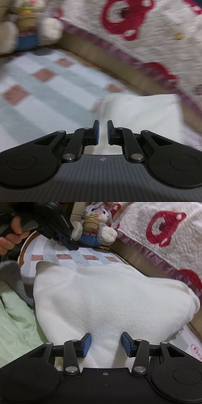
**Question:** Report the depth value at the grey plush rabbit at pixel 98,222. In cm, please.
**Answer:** The camera is 57.6 centimetres from the grey plush rabbit at pixel 98,222.

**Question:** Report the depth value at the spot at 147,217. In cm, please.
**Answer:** The camera is 47.6 centimetres from the spot at 147,217.

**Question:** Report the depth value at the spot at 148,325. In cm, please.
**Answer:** The camera is 14.5 centimetres from the spot at 148,325.

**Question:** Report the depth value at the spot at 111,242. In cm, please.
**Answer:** The camera is 60.7 centimetres from the spot at 111,242.

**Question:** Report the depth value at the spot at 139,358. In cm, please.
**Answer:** The camera is 6.6 centimetres from the spot at 139,358.

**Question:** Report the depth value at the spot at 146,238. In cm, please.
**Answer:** The camera is 50.6 centimetres from the spot at 146,238.

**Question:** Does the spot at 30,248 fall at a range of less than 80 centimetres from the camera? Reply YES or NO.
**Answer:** YES

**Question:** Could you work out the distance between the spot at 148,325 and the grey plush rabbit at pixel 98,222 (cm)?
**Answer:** ~67.9 centimetres

